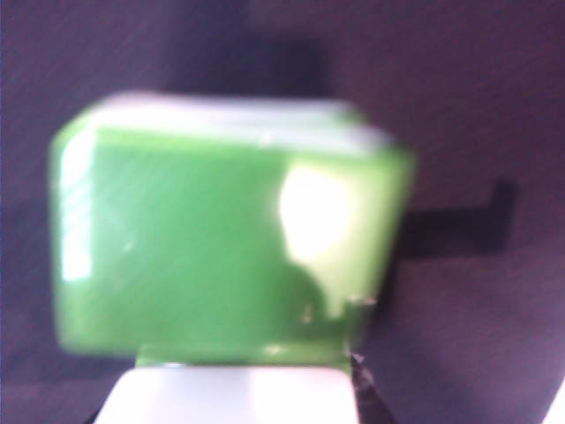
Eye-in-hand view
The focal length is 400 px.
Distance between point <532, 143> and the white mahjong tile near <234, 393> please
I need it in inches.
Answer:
Roughly 3.6 in.
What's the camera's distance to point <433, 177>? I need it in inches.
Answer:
The depth is 4.1 in.
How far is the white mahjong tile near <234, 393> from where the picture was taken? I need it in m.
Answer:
Maybe 0.062 m.
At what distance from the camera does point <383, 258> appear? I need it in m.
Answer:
Maybe 0.110 m.
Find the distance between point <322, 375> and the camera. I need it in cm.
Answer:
Depth: 6.8 cm.
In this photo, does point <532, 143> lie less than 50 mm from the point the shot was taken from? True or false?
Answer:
False.
